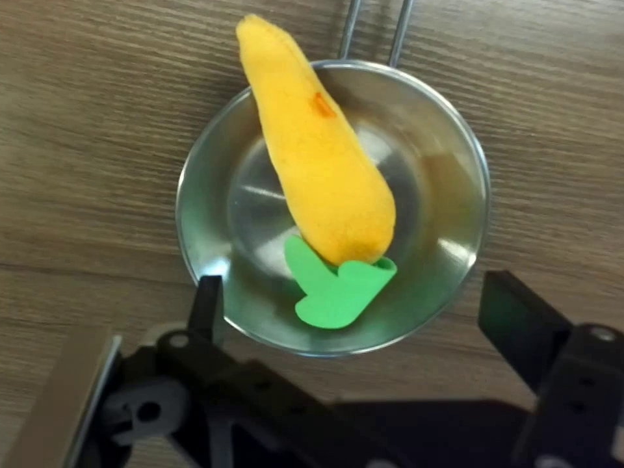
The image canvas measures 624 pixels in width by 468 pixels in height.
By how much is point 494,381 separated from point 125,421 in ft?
0.773

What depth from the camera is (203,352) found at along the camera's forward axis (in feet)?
0.353

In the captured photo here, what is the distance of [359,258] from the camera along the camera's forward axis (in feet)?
0.623

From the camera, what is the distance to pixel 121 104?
0.222 meters

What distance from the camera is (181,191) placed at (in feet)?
0.736

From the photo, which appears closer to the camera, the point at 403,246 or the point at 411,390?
the point at 403,246

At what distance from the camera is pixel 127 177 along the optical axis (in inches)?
9.23

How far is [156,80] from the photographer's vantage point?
0.219 m

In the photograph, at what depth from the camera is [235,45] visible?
0.214 metres

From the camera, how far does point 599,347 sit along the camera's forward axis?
0.380 ft

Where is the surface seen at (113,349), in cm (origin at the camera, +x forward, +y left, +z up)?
(10.6, 4.6, -2.6)

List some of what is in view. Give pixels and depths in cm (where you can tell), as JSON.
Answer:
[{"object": "wire handle", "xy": [401, 32]}, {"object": "pan", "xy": [444, 195], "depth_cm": 22.5}, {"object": "carrot plushie", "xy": [320, 163], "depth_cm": 17.8}]

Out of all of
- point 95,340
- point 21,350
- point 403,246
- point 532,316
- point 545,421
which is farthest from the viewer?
point 21,350

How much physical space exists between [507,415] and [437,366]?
0.194 meters

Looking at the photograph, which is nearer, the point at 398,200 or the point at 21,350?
the point at 398,200

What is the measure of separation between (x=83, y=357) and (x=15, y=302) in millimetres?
194

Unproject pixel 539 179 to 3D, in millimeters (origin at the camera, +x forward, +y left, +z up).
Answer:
(245, -111, 27)

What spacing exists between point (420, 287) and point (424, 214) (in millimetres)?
36
